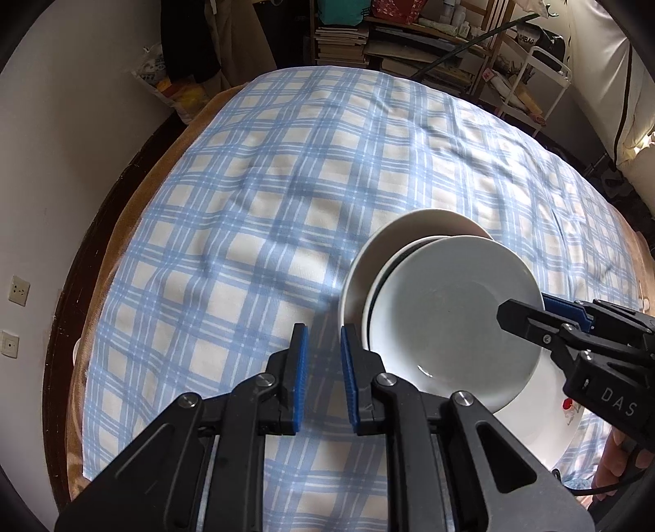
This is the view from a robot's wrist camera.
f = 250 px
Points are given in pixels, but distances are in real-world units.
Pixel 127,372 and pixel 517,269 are 13.1 in apart.
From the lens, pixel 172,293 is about 8.0 in away.
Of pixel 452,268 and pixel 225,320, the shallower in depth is pixel 452,268.
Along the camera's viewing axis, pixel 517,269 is 4.8 in out.
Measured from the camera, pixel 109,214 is 28.2 in away.
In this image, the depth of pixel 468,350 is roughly 5.4 in.
